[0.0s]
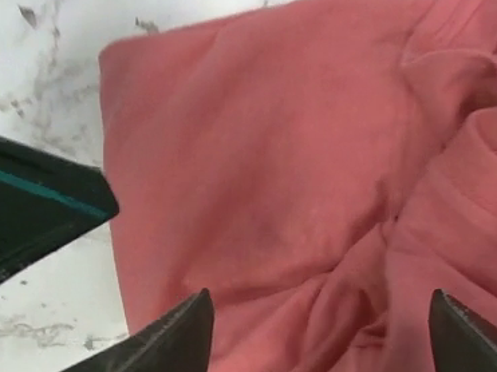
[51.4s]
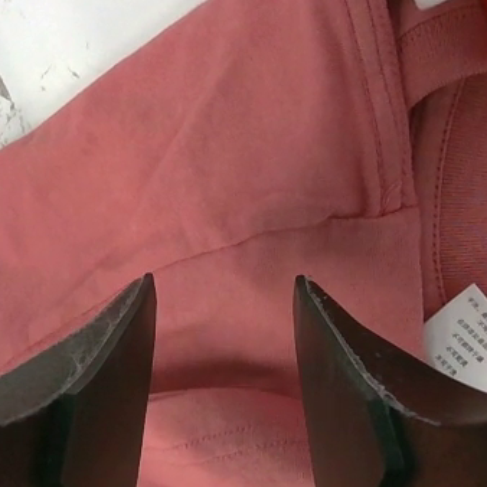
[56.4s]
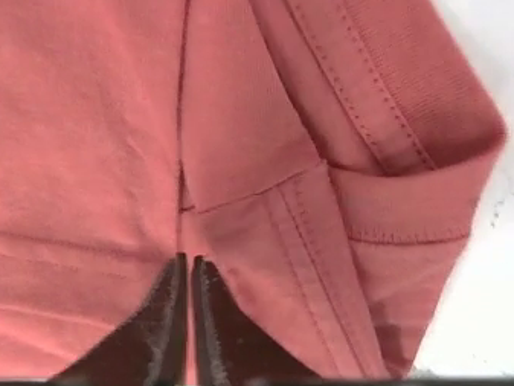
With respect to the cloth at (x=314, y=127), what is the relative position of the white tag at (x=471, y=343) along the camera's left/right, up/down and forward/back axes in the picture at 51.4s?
Right 4.3 cm, down 5.9 cm and back 0.1 cm
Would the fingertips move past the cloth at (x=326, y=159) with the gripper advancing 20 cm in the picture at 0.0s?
Yes
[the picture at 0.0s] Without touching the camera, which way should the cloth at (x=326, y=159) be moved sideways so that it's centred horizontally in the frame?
Left
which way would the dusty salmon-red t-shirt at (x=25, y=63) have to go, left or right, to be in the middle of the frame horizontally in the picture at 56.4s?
Right
